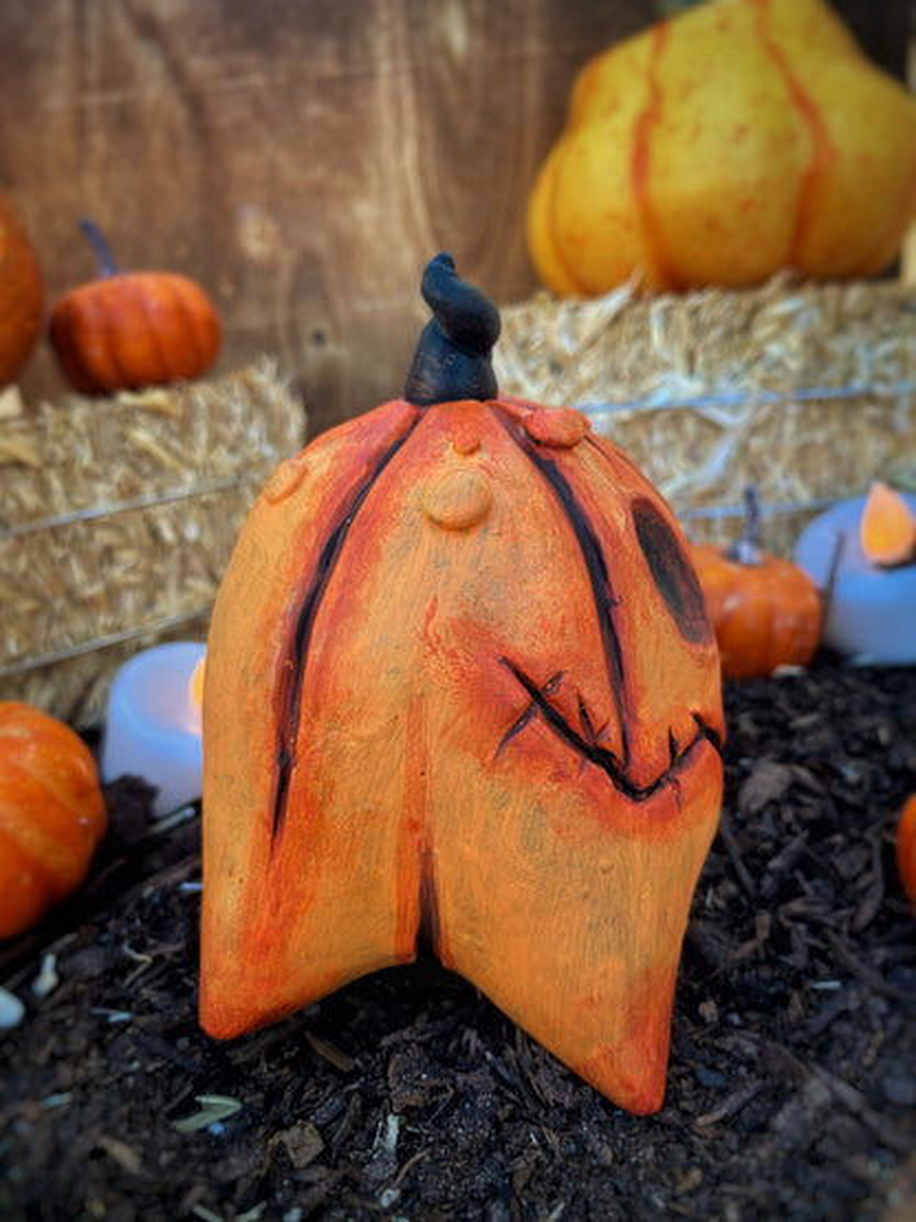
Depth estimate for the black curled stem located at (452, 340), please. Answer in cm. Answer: Approx. 21 centimeters
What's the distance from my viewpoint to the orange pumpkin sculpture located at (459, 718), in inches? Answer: Approx. 8 inches
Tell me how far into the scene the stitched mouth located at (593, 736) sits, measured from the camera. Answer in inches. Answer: Approx. 8 inches
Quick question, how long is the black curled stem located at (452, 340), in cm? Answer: Approx. 2 centimeters
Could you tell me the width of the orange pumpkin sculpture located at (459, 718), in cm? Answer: Approx. 8 centimeters
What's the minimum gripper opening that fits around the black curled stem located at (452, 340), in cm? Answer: Approx. 1 centimeter
